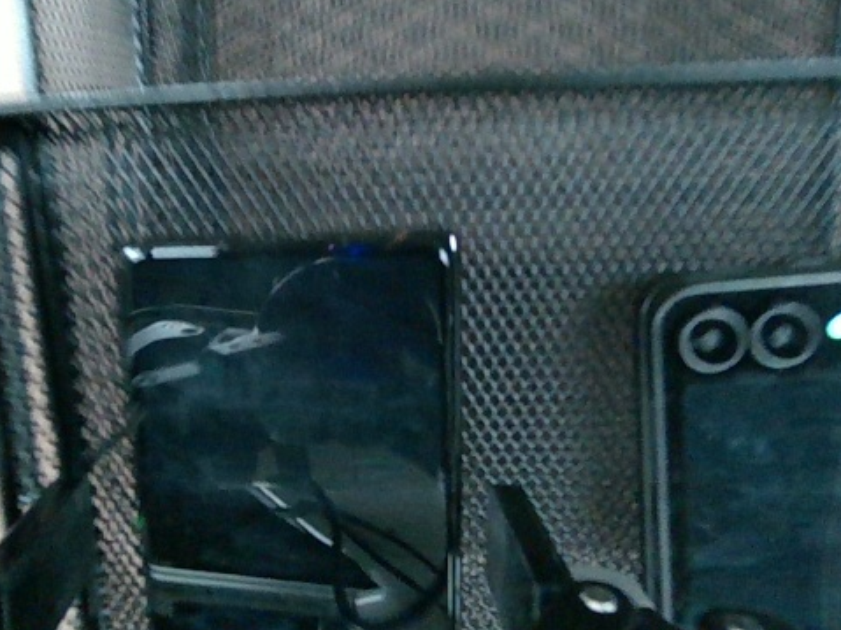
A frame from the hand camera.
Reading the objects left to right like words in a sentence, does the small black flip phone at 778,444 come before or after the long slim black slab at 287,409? after
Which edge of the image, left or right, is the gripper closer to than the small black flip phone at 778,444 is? left
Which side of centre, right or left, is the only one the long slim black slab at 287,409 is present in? left
